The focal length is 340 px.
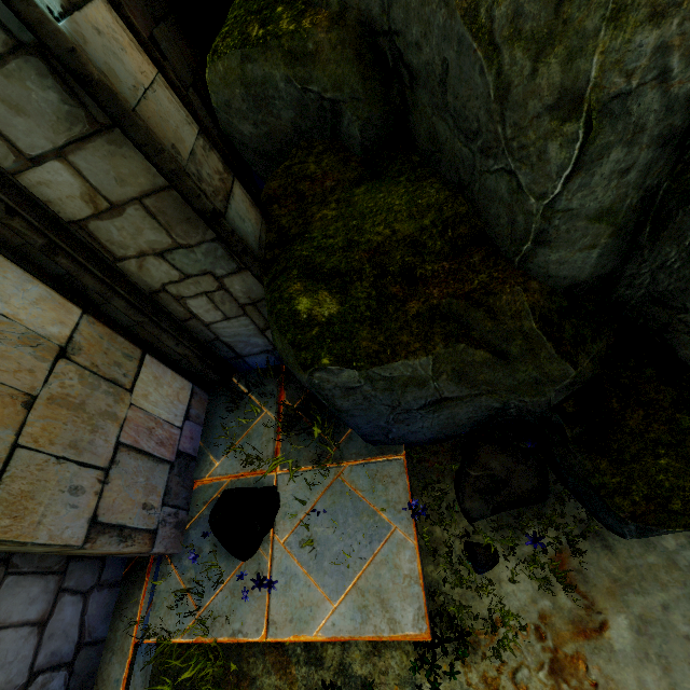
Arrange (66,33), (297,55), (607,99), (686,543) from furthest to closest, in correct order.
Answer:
(297,55) → (686,543) → (66,33) → (607,99)

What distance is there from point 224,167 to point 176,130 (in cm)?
45

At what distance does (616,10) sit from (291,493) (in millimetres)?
3277

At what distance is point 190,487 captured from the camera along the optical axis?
322 centimetres

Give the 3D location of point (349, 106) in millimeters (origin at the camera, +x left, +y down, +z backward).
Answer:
(-39, -1933, -2793)

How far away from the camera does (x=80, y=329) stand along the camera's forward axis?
249cm

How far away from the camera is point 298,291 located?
89.7 inches

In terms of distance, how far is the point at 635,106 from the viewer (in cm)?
132

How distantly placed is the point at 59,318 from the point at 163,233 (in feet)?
3.08

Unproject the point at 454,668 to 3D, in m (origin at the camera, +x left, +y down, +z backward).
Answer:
(-0.69, 2.04, -2.17)

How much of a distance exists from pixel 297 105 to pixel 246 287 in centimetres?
173

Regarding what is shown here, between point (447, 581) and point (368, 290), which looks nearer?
point (368, 290)

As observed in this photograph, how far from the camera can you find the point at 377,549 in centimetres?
253

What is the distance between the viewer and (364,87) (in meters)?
2.68

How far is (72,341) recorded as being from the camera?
2416 millimetres

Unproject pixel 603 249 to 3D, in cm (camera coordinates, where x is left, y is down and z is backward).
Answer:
(-134, -50, -179)

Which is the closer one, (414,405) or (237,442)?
(414,405)

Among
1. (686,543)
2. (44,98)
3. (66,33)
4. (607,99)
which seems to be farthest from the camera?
(686,543)

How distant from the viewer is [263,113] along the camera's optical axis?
10.6ft

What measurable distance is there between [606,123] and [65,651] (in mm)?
4393

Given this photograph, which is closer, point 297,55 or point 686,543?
point 686,543

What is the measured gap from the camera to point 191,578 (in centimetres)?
269

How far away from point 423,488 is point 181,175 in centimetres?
275
